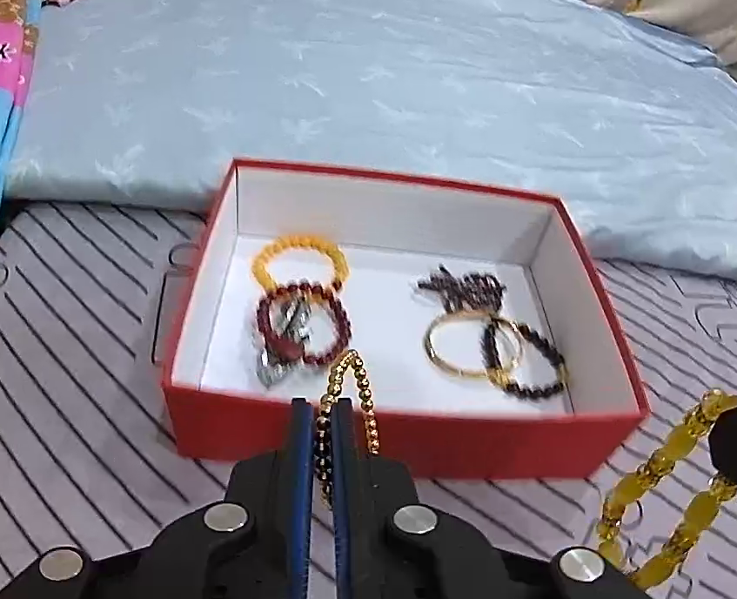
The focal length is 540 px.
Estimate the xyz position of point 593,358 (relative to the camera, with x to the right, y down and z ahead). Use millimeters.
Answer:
(132, 35, 292)

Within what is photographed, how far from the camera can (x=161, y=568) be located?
0.066m

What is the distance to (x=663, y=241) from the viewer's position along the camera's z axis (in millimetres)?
410

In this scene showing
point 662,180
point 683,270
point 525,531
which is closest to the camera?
point 525,531

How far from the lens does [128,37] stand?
52.7 cm

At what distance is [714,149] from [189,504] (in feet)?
2.446

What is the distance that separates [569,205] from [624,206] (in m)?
0.068

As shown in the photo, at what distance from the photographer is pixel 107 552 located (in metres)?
0.205

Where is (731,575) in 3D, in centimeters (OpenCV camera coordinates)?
(21.9, 16.5, 23.2)

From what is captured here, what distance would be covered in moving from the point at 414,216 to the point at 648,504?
9.54 inches

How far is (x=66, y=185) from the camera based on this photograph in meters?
0.343

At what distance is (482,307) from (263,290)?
5.72 inches

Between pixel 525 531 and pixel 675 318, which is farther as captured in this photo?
pixel 675 318

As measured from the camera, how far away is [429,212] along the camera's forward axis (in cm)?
36.3

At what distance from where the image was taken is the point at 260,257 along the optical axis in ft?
1.163

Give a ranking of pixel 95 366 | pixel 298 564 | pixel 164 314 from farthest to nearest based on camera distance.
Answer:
pixel 164 314 → pixel 95 366 → pixel 298 564

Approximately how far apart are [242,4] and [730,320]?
0.703 metres

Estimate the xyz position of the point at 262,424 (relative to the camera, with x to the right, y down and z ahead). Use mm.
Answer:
(-45, 54, 222)

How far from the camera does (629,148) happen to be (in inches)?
20.76

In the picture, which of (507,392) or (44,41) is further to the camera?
(44,41)

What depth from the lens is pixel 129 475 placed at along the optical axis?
9.25 inches

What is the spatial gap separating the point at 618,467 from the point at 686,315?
0.177 m

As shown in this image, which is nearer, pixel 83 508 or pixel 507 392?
pixel 83 508
